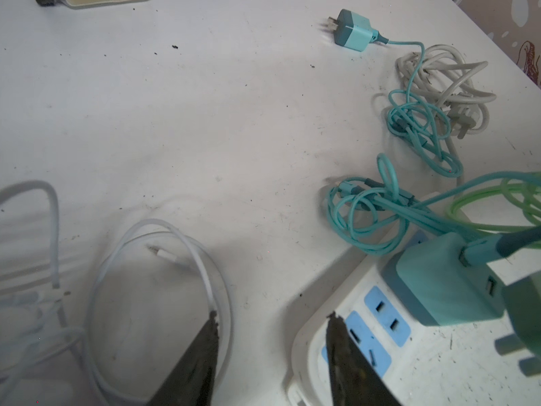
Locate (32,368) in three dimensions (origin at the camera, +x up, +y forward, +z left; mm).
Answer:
(-82, 122, 125)

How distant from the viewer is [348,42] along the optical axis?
1.034 feet

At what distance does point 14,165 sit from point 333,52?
35.1 centimetres

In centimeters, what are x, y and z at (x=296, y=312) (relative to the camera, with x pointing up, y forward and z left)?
(-7.4, 16.5, -1.9)

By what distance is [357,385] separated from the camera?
6.4 centimetres

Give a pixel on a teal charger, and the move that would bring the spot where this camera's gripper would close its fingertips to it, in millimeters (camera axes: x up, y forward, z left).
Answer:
(446,284), offset (7, 31, -98)

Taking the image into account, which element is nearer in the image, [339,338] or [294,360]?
[339,338]

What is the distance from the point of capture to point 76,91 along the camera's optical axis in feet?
0.633

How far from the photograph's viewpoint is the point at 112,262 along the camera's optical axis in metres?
0.150

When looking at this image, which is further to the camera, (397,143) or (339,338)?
(397,143)

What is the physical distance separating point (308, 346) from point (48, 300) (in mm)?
154

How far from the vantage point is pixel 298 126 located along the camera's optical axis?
0.785 ft

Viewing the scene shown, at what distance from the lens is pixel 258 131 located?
223 millimetres

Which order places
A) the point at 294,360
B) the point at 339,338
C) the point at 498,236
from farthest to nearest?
the point at 294,360
the point at 498,236
the point at 339,338

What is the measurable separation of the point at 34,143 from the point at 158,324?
0.508 feet

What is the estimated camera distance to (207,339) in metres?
0.081

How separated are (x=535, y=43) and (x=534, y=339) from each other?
70.2 cm

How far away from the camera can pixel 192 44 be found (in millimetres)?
250

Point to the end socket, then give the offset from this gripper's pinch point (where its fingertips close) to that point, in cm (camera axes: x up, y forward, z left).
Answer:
[362,337], offset (-2.8, 4.6, -5.7)
